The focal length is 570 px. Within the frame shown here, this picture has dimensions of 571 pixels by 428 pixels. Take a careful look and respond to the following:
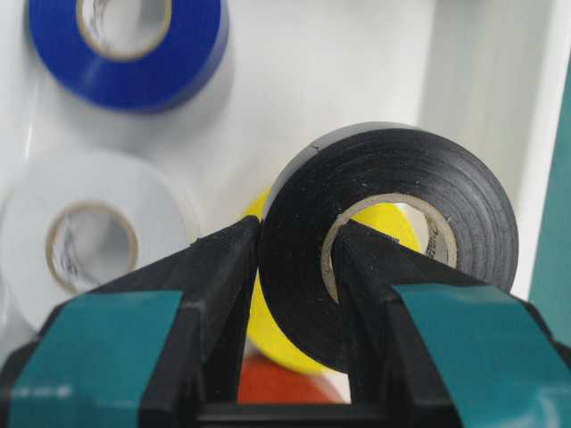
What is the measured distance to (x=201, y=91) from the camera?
23.4 cm

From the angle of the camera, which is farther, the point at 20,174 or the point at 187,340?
the point at 20,174

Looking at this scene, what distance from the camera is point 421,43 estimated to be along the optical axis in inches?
8.95

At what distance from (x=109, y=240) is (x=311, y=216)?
0.13 m

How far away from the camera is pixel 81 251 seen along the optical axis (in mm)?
237

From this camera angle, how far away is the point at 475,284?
0.324 feet

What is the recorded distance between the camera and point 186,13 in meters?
0.21

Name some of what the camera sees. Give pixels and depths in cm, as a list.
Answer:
- black tape roll [393, 224]: 20.5 cm

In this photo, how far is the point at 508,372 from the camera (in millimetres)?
69

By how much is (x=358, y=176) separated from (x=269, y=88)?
108 mm

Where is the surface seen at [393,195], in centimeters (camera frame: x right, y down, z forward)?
(2.8, -0.4, 13.7)

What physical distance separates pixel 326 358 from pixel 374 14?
0.15 m

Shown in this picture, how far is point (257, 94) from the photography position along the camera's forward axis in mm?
233

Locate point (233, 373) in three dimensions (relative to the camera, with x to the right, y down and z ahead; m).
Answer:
(-0.010, 0.039, 0.135)

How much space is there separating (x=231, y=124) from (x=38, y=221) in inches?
3.36

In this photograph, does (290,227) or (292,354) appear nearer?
(290,227)

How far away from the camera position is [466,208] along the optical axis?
137mm

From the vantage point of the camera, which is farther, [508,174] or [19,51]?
[19,51]
